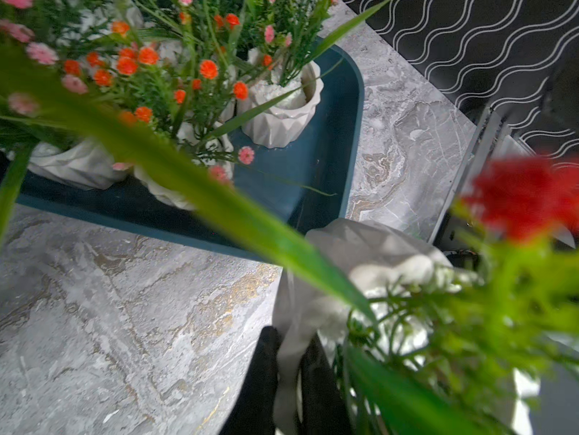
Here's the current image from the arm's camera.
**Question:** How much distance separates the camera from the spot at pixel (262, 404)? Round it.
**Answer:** About 3 inches

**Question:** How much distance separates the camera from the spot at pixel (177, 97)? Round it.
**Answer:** About 6 inches

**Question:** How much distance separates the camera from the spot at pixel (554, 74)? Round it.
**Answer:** About 13 inches

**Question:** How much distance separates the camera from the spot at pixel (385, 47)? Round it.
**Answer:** About 15 inches

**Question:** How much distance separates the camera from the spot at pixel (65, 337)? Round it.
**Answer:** About 10 inches

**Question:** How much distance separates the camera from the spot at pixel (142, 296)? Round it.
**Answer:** About 10 inches

